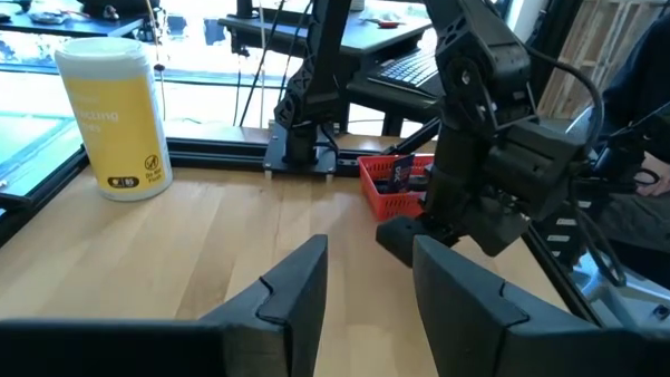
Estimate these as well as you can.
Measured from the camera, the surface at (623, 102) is 42 inches away.
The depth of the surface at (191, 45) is 124 inches.
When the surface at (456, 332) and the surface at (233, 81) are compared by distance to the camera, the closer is the surface at (456, 332).
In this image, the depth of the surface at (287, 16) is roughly 37 inches.
